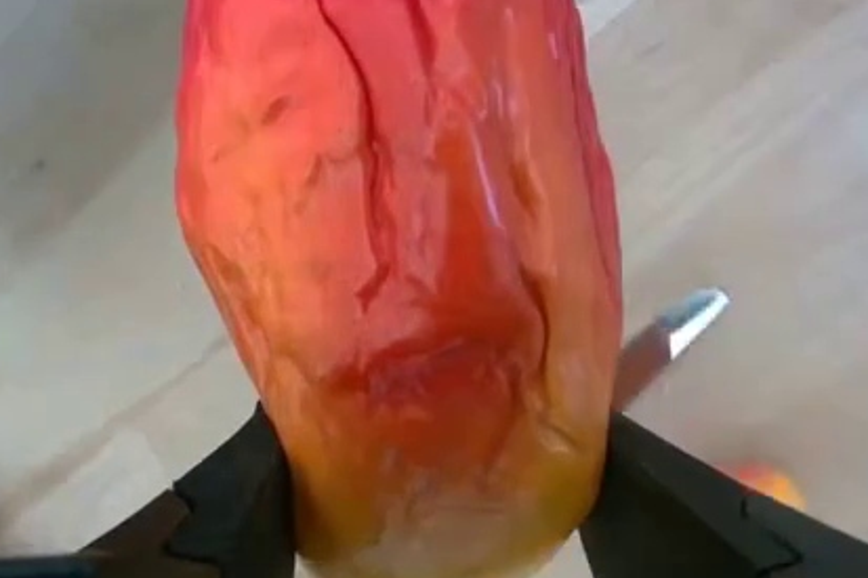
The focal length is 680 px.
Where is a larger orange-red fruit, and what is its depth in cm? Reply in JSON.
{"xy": [402, 259], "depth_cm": 7.7}
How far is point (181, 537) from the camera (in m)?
0.065
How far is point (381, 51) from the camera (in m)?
0.075
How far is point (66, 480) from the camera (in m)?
0.331
